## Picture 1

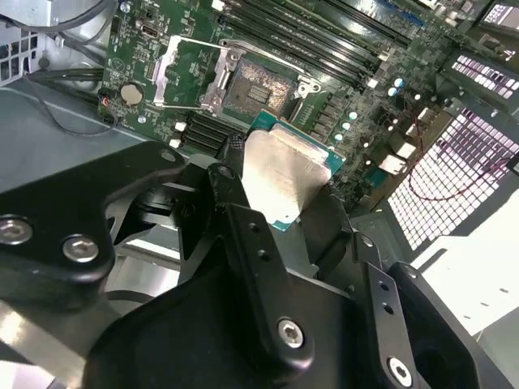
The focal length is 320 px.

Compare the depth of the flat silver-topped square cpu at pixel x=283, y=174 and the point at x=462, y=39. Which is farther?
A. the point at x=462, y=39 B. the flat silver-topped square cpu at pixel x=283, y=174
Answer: A
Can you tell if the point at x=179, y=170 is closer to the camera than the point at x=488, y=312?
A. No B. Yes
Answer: B
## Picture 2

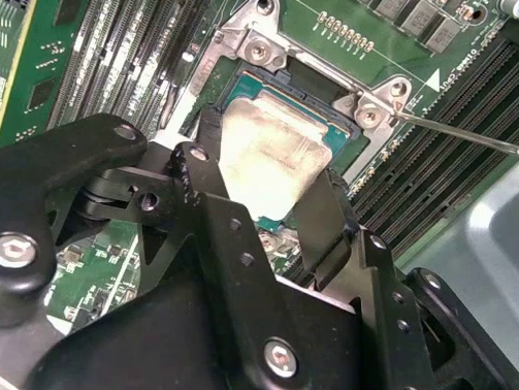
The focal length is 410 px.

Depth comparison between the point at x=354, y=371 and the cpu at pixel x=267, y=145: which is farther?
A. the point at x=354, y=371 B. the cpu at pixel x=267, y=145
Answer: B
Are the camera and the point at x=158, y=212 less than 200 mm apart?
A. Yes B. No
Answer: A
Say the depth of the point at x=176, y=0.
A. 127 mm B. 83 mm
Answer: A
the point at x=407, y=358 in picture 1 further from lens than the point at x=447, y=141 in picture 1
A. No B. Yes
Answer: A
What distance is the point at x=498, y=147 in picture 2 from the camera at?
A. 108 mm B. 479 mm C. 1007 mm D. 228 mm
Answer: A
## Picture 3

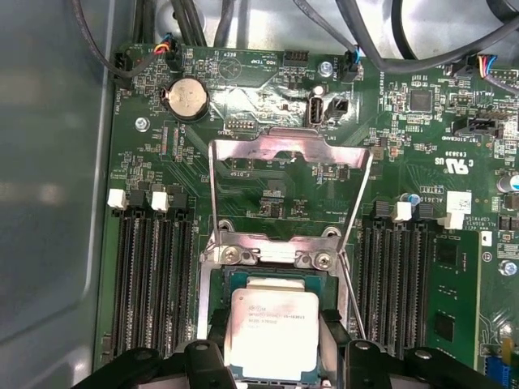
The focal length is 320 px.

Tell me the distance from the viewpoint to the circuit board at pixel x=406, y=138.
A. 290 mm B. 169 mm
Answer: B
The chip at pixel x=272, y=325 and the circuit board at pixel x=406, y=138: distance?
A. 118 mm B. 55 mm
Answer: A
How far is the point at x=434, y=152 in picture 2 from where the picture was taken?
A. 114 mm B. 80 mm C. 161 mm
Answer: C
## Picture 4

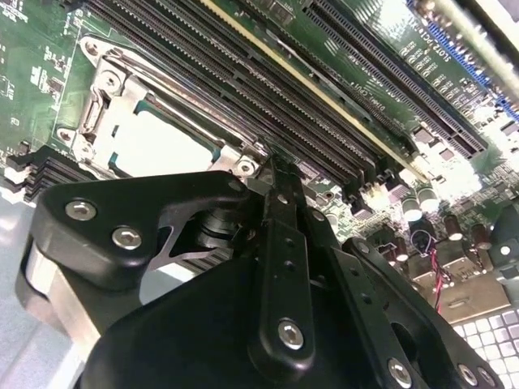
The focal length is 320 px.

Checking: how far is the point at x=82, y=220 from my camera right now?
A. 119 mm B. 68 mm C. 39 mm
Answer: B
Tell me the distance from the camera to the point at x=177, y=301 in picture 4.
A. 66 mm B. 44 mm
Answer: A
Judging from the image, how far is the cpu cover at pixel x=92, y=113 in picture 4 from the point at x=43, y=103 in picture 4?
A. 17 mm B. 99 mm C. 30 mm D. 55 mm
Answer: C
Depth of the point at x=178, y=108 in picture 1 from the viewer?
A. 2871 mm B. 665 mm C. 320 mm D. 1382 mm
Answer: C
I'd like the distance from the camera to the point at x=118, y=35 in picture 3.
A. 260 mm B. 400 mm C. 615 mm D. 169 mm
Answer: D
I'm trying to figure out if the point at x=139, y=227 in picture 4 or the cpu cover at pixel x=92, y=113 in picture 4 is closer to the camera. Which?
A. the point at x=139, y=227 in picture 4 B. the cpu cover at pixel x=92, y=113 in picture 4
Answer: A
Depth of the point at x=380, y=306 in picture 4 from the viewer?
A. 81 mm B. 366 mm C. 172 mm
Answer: A
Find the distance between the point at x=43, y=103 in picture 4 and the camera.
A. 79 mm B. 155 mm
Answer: B
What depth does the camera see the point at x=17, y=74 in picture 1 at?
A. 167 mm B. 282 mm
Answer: B
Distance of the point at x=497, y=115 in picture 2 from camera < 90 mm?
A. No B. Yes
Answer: A
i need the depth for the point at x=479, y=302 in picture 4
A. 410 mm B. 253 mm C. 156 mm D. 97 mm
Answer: C
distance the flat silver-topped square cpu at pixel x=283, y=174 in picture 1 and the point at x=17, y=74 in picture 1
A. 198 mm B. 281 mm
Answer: B
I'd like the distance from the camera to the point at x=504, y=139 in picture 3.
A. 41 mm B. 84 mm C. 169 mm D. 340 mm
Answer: C
